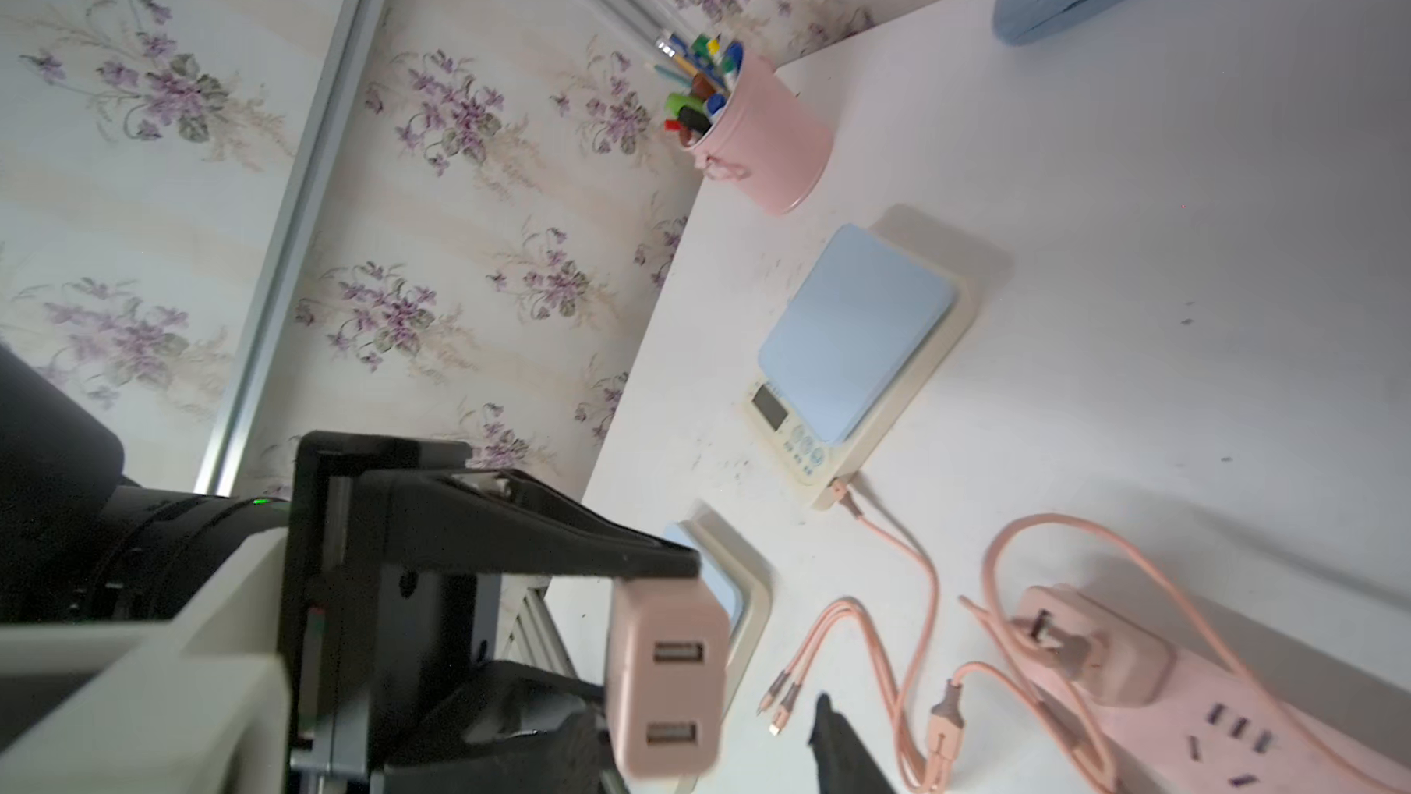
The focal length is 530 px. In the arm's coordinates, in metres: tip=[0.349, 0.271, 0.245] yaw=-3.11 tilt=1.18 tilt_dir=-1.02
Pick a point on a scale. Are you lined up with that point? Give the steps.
Scale: pixel (875, 320)
Spot straight below the gripper: (1103, 737)
Offset right in the image ≈ -0.061 m
Offset up in the image ≈ 0.233 m
Image right, in the arm's axes = (cos(yaw), sin(yaw)) = (cos(-3.11), sin(-3.11)) = (-1.000, -0.032)
Image up, in the arm's axes = (-sin(yaw), cos(yaw)) = (0.032, -1.000)
Move = offset right * image right + offset up * image up = -0.061 * (-1.000, -0.032) + 0.233 * (0.032, -1.000) = (0.068, -0.231) m
Goal = tip + move = (0.349, 0.271) + (0.068, -0.231) = (0.417, 0.040) m
Length of the move = sqrt(0.068^2 + (-0.231)^2) = 0.241 m
Lined up (within 0.02 m)? 0.241 >= 0.02, so no
